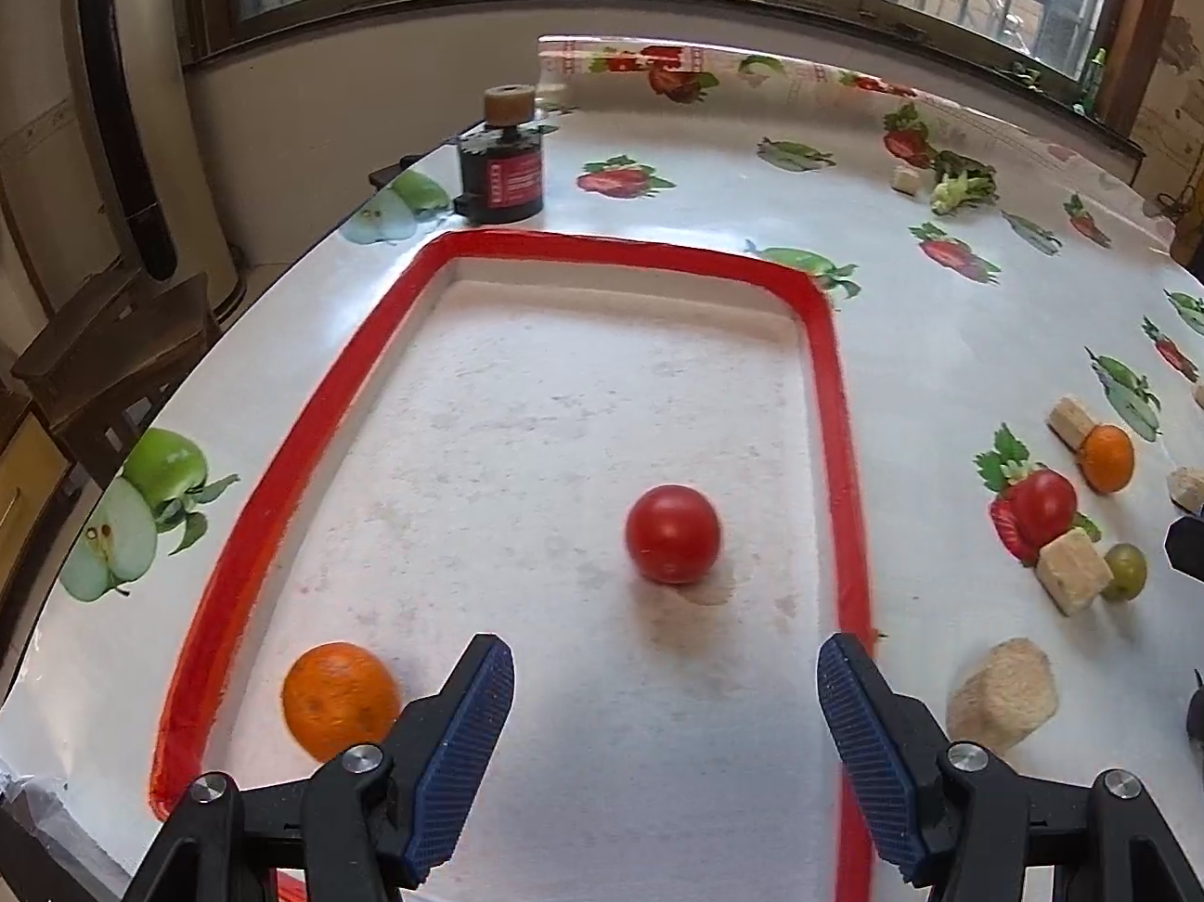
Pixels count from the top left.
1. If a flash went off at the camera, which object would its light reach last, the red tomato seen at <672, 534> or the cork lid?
the cork lid
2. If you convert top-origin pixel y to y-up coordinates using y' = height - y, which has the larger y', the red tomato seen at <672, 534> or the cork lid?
the cork lid
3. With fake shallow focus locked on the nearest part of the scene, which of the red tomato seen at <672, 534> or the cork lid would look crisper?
the red tomato
